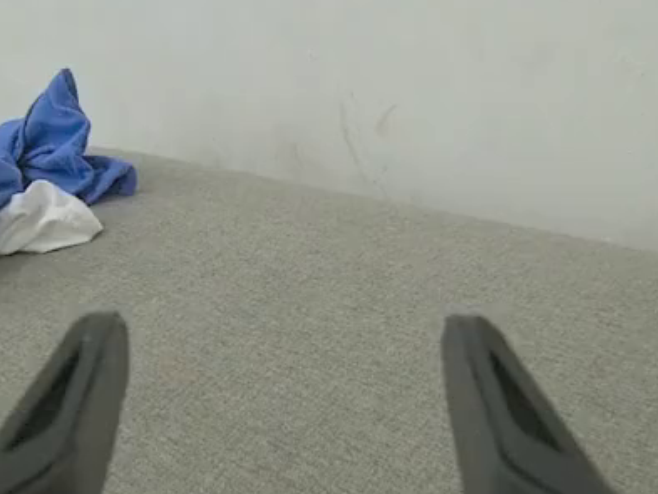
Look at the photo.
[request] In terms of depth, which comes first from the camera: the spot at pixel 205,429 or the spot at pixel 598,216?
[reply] The spot at pixel 205,429 is the nearer one.
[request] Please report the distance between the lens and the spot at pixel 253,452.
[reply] I'd estimate 11.2 inches.
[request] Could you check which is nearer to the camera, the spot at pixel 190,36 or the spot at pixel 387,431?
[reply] The spot at pixel 387,431.
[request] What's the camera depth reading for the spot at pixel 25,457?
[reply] I'd say 3.2 inches.
